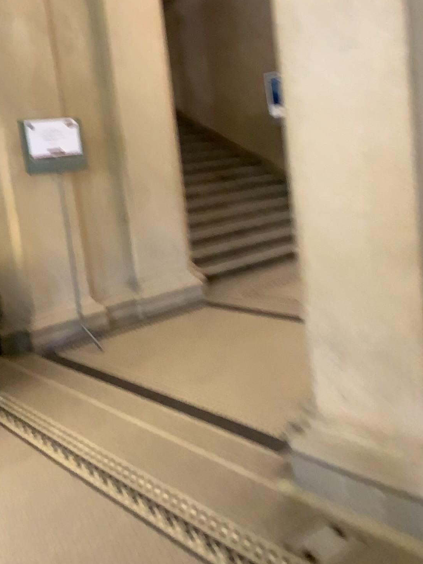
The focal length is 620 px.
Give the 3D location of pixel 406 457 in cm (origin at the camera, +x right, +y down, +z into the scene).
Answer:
(69, 62, 225)

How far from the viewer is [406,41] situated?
191 centimetres

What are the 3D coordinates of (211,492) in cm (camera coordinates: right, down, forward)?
(0, 89, 269)

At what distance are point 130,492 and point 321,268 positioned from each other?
130cm

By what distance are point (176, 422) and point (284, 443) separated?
66cm

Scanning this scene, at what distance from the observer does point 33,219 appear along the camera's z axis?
16.2 ft

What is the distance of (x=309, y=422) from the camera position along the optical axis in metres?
2.58

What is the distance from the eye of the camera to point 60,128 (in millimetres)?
4705

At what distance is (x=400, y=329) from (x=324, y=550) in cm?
81

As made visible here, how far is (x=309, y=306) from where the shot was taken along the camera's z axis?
247cm

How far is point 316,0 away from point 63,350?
3.57 metres

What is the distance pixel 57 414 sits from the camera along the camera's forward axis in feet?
12.3

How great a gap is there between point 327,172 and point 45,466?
199 centimetres

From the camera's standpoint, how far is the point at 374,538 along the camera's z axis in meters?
2.27

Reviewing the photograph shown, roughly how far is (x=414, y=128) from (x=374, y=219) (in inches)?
13.2

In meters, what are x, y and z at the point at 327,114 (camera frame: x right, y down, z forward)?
(0.41, -0.59, 2.19)

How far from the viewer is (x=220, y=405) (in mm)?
3583

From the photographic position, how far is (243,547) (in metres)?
2.29
